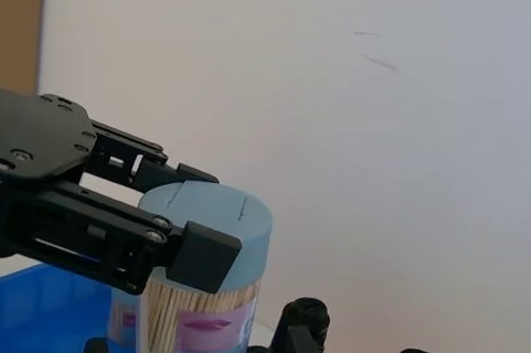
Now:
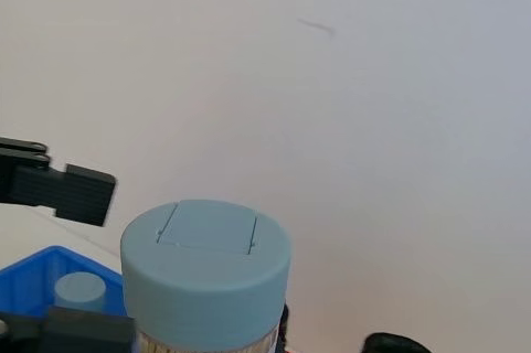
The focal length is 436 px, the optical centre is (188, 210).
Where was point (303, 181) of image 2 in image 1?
[352, 205]
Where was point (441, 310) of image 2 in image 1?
[478, 344]
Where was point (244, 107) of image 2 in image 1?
[304, 132]
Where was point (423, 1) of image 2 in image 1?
[485, 49]
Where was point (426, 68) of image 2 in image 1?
[483, 111]
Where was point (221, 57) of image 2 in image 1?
[287, 84]
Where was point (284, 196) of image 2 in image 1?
[332, 218]
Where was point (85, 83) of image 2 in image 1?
[157, 96]
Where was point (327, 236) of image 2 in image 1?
[371, 260]
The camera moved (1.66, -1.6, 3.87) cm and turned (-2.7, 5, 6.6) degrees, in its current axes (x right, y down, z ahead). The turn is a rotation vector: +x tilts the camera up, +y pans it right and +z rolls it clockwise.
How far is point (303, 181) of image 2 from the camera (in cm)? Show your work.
Same point in image 1: (352, 205)
Lens distortion: small
Corrected for the turn = (352, 205) rotated by (2.7, -5, -6.6) degrees = (308, 169)
Disparity in y = 169 - 181 = -12 px
Pixels from centre = 169 - 210 = -41 px
Depth = (focal length * move down - pixels from centre * move ahead) / disparity = (436 * (-1.6) - (-41) * 3.87) / (-12) = (-697.6 - (-158.67)) / (-12) = -538.93 / (-12) = 44.9 cm
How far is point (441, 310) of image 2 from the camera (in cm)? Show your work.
Same point in image 1: (478, 344)
Lens distortion: small
Corrected for the turn = (478, 344) rotated by (2.7, -5, -6.6) degrees = (434, 286)
Disparity in y = 286 - 310 = -24 px
Pixels from centre = 286 - 210 = 76 px
Depth = (focal length * move down - pixels from centre * move ahead) / disparity = (436 * (-1.6) - 76 * 3.87) / (-24) = (-697.6 - 294.12) / (-24) = -991.72 / (-24) = 41.3 cm
